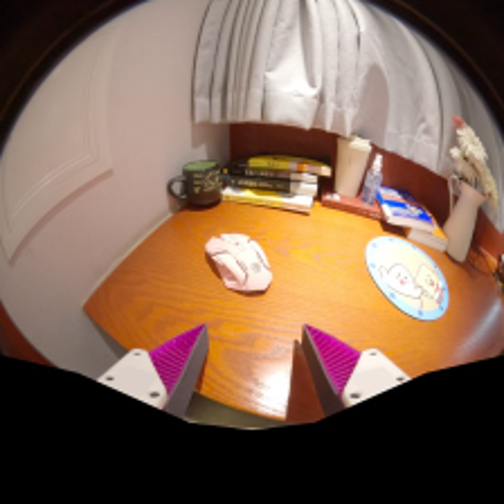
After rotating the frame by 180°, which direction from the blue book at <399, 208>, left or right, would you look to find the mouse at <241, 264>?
right
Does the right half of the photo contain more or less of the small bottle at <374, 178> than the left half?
more
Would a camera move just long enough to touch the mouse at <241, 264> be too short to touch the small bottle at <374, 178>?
yes
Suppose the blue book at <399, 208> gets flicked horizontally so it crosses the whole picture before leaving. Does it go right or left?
left
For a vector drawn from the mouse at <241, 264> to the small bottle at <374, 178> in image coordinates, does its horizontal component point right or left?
right
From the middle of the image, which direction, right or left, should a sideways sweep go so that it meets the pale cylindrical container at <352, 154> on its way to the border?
right
